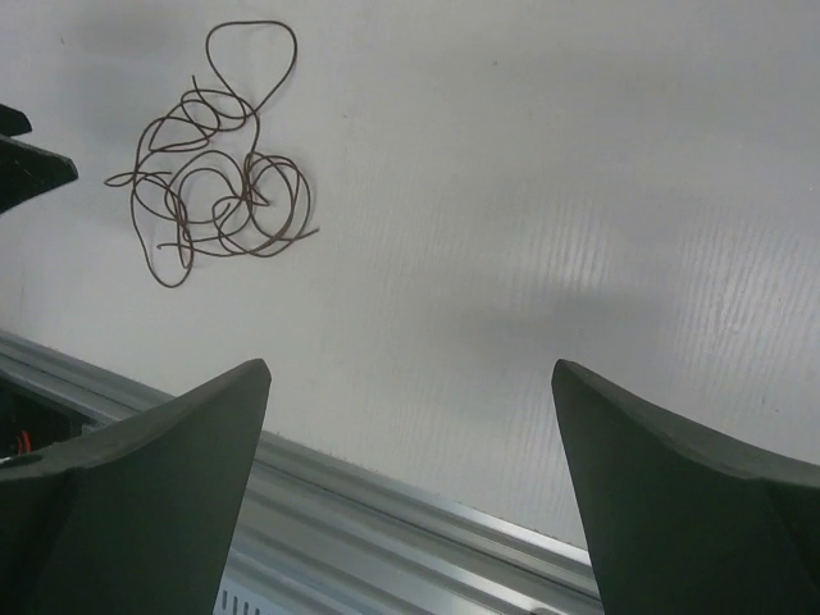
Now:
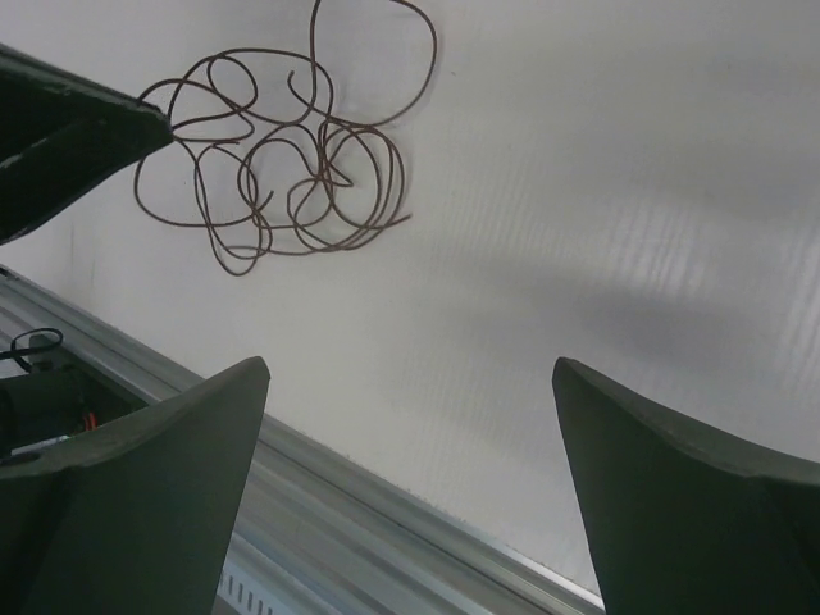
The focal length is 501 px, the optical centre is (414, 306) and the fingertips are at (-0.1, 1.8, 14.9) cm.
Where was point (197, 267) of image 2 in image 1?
[131, 282]
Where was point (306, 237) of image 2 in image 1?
[228, 244]
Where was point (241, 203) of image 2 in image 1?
[170, 219]
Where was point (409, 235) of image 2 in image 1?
[318, 245]
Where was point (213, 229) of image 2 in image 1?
[147, 247]
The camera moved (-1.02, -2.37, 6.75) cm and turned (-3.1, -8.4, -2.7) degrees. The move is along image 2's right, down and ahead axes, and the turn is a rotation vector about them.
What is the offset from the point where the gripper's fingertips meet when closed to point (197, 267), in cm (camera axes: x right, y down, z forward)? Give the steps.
Same point in image 1: (131, 282)
Lens distortion: small, but the point shifts too little to triangulate reliably
Depth by eye ≈ 35.6 cm
Right of the camera = (x − centre x) × depth ÷ focal length = (197 − 414) × 35.6 ÷ 501 = -15.4 cm
Down from the camera = (y − centre y) × depth ÷ focal length = (267 − 306) × 35.6 ÷ 501 = -2.8 cm
Offset = (right, down, depth) − fingertips = (-15.4, -2.8, 35.6) − (-0.1, 1.8, 14.9) = (-15.3, -4.6, 20.7) cm
Between the fingers? no
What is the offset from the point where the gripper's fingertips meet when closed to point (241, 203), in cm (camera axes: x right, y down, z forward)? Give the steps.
Same point in image 1: (170, 219)
Lens distortion: small, but the point shifts too little to triangulate reliably
Depth by eye ≈ 32.7 cm
Right of the camera = (x − centre x) × depth ÷ focal length = (241 − 414) × 32.7 ÷ 501 = -11.3 cm
Down from the camera = (y − centre y) × depth ÷ focal length = (203 − 306) × 32.7 ÷ 501 = -6.7 cm
Offset = (right, down, depth) − fingertips = (-11.3, -6.7, 32.7) − (-0.1, 1.8, 14.9) = (-11.2, -8.5, 17.8) cm
Between the fingers? no
